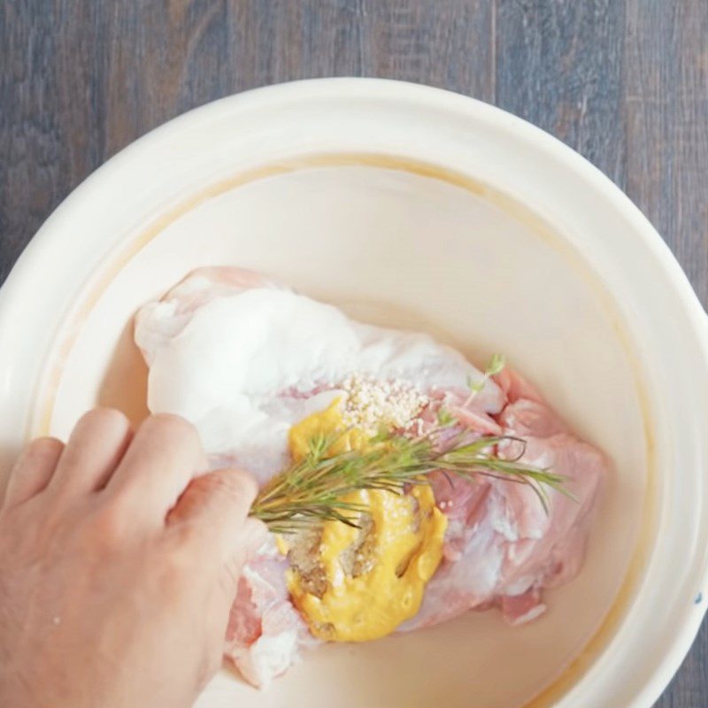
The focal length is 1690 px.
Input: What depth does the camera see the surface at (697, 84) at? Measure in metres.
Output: Looks like 0.844 metres.
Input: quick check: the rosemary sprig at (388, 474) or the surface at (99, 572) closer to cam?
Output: The surface at (99, 572), it seems.
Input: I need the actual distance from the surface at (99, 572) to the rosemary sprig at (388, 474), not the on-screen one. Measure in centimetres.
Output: The distance is about 15.0 centimetres.
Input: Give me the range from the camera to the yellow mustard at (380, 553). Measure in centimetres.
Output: About 73.5 centimetres.
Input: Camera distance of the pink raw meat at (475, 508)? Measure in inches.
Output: Approximately 29.7 inches.
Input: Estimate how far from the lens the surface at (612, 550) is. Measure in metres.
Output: 0.745 metres, roughly.
